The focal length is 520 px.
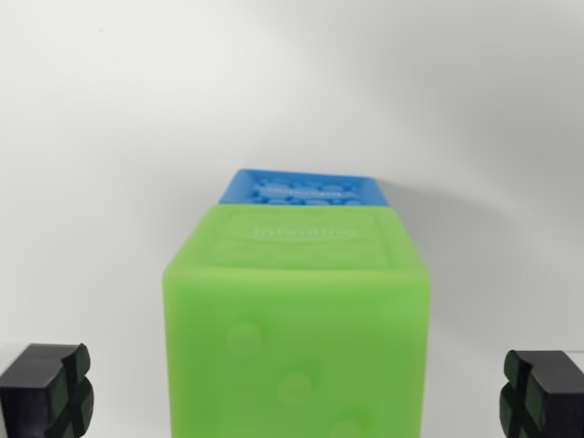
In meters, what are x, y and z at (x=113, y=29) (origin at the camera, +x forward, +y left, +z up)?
(0.191, 0.064, 0.068)

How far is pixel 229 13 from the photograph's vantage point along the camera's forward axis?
188 millimetres

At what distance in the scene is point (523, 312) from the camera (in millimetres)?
215

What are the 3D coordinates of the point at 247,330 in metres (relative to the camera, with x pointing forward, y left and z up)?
(0.104, 0.009, -0.022)

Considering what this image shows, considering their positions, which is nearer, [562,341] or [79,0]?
[79,0]

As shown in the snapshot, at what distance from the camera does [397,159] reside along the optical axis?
0.655 ft

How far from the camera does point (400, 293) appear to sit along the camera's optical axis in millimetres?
102

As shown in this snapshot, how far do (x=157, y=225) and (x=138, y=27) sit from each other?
74 millimetres

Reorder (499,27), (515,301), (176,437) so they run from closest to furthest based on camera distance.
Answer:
(176,437) → (499,27) → (515,301)

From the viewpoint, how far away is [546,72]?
189 millimetres

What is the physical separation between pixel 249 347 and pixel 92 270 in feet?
0.440

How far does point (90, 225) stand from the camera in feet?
0.695

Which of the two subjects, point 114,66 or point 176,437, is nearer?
point 176,437

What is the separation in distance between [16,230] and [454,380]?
0.632 feet

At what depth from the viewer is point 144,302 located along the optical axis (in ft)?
0.723

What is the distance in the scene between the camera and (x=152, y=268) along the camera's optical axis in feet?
0.708

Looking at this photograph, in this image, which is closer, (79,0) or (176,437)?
(176,437)

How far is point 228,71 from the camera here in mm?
193

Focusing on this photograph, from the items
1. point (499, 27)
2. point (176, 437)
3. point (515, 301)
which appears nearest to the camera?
point (176, 437)

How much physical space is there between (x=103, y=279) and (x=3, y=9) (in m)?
0.107

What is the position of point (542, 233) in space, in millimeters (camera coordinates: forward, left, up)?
(205, -100, -6)

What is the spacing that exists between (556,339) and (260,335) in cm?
16.6

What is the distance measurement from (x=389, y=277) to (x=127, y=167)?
13.5 cm
